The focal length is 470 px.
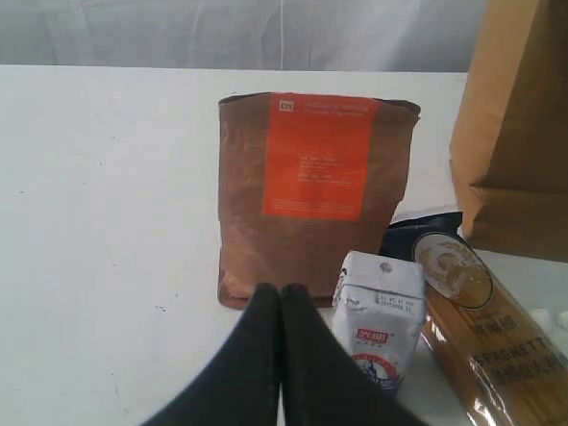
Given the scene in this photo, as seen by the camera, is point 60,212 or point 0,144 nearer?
point 60,212

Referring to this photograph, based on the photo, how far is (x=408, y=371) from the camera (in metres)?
0.34

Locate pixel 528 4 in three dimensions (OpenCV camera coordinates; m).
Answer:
(0.157, -0.134, 0.304)

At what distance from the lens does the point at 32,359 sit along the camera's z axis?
32.6cm

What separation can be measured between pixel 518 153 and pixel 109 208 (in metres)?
0.36

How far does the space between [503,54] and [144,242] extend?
1.061ft

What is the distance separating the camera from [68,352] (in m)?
0.33

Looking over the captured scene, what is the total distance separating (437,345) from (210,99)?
44.1 centimetres

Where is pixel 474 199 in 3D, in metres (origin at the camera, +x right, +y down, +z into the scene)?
(0.166, -0.012, 0.419)

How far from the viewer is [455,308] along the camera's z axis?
35.2 centimetres

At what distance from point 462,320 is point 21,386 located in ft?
0.99

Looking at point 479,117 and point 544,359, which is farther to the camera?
point 479,117

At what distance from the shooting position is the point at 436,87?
0.71m

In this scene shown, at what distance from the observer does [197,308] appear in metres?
0.37

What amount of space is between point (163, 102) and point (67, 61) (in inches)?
10.05

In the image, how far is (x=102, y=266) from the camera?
1.294 ft

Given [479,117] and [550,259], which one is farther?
[550,259]

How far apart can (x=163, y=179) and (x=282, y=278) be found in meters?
0.21

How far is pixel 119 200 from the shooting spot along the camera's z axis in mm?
462

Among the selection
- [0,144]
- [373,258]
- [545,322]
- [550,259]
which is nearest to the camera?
[373,258]

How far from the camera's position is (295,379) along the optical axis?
79 millimetres

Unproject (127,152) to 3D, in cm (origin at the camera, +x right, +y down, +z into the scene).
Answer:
(-17.7, -6.8, 53.0)

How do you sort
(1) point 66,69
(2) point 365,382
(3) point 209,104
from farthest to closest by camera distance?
(1) point 66,69 → (3) point 209,104 → (2) point 365,382
